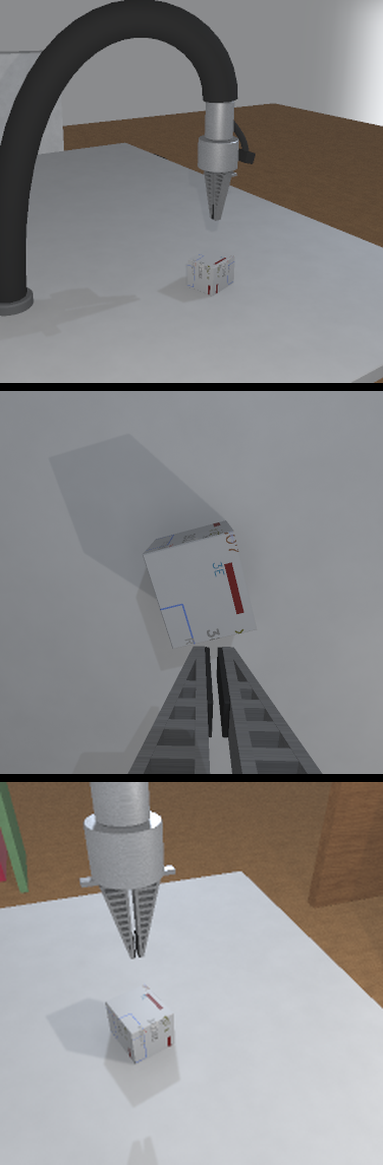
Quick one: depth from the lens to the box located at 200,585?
Roughly 20.5 cm.

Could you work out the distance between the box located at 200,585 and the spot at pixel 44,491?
Roughly 16.5 cm.

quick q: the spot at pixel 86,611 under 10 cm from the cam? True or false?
False.

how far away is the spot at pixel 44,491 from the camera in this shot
Roughly 24.9 cm.

